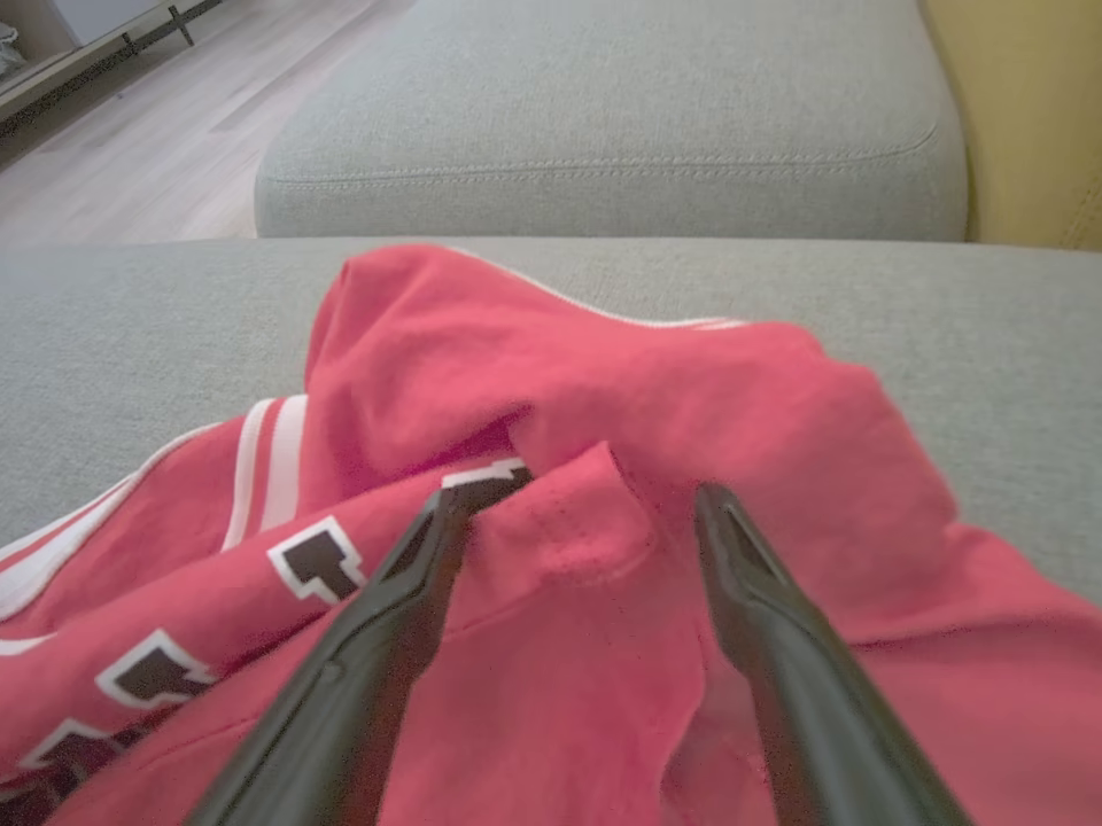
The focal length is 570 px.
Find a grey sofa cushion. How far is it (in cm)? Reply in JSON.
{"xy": [727, 118], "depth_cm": 35.7}
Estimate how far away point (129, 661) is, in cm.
9.3
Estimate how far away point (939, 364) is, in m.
0.17
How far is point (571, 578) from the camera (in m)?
0.10
